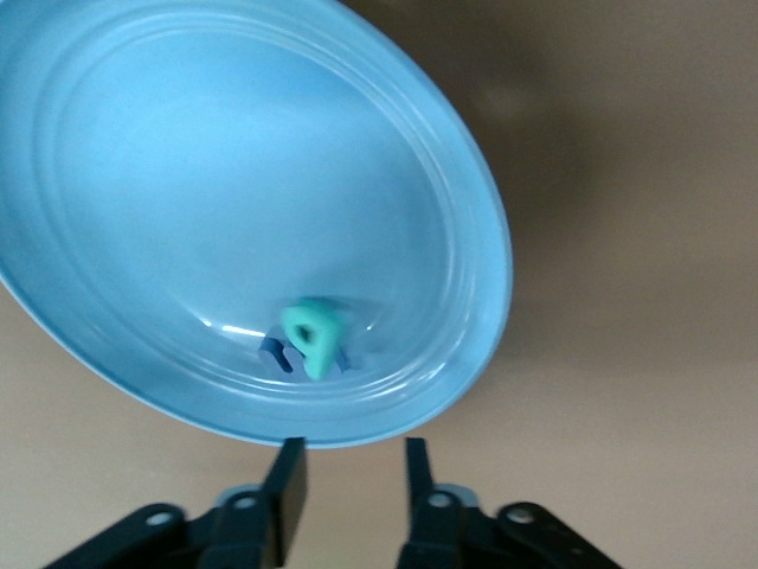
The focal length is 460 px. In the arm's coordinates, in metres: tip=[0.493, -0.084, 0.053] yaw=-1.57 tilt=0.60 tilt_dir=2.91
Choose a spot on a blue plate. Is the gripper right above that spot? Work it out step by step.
Blue plate: pixel (179, 178)
Where the gripper would land: (374, 369)
Error right in the picture ≈ -0.069 m
Error up in the picture ≈ 0.082 m
Picture right, in the arm's axes = (cos(yaw), sin(yaw)) = (cos(-1.57), sin(-1.57)) = (0.001, -1.000)
Picture up, in the arm's axes = (-sin(yaw), cos(yaw)) = (1.000, 0.001)
Move = error right × picture right + error up × picture up = -0.069 × (0.001, -1.000) + 0.082 × (1.000, 0.001) = (0.082, 0.069) m
New position = tip + move = (0.493, -0.084) + (0.082, 0.069) = (0.575, -0.015) m
Length of the move = √(0.082² + 0.069²) = 0.107 m
Lined up (within 0.02 m)? 0.107 ≥ 0.02, so no
